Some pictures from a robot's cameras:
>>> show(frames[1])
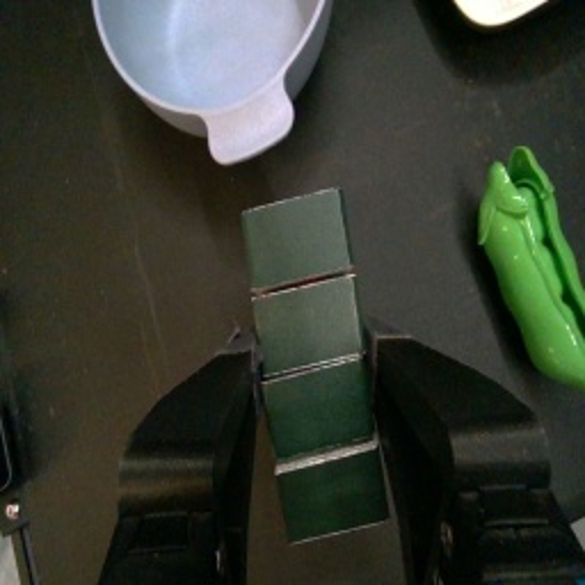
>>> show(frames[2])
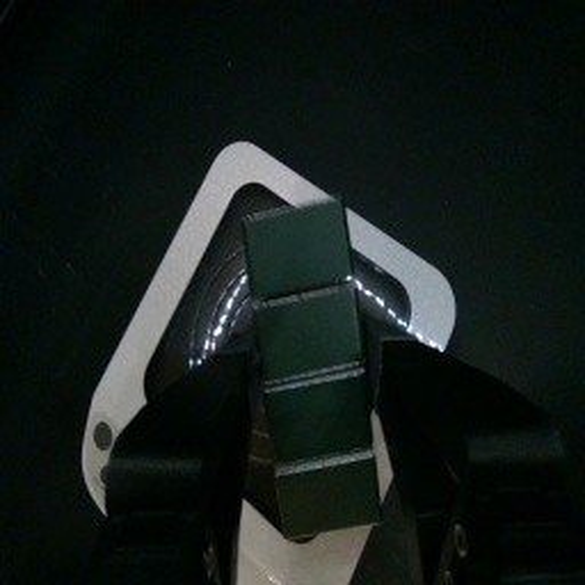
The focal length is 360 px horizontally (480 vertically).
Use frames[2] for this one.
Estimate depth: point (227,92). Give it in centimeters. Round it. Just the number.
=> 26
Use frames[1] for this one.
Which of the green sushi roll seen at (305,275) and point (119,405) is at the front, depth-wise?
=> green sushi roll seen at (305,275)
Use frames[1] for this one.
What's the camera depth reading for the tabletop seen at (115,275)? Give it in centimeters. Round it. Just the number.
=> 21
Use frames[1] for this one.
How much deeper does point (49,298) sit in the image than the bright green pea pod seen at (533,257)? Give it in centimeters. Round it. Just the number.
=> 5
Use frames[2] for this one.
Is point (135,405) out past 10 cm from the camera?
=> Yes
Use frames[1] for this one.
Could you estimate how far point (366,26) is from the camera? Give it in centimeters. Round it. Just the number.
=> 21
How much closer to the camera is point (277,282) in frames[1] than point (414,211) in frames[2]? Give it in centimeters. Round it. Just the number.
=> 12
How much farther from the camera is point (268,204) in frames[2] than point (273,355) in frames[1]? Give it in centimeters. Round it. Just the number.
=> 11
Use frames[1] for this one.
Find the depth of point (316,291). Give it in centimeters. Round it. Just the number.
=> 11
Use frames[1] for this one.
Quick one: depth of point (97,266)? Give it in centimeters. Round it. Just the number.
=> 21
